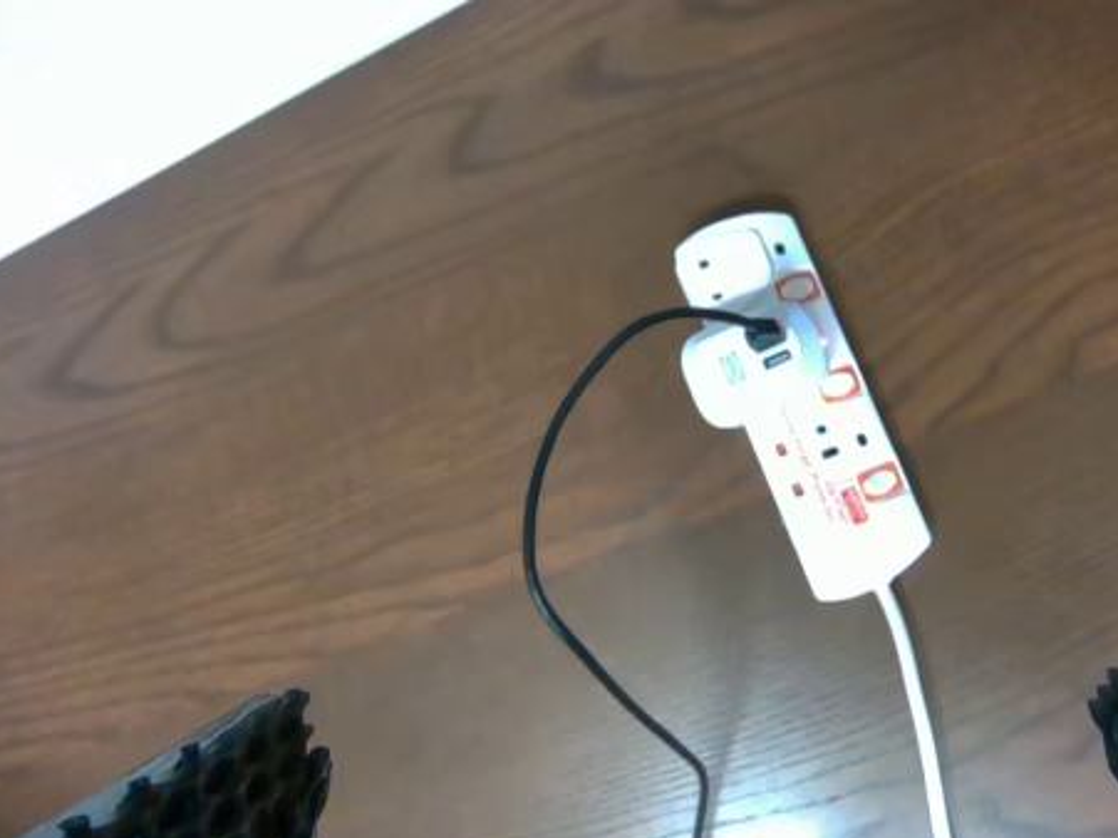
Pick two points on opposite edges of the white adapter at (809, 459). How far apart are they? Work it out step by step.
Actual size ≈ 20.7 cm
Edges: (708, 226), (867, 592)
Size in the image = sqrt((867 - 708)^2 + (592 - 226)^2) = 399 px
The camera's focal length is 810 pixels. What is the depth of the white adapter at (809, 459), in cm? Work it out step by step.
Distance = focal length * actual size / size in the image = 810 * 20.7 / 399 = 42.0 cm
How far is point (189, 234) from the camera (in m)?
0.535
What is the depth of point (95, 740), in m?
0.533
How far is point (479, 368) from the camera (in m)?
0.484
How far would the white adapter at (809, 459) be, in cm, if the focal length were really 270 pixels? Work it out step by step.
Distance = focal length * actual size / size in the image = 270 * 20.7 / 399 = 14.0 cm
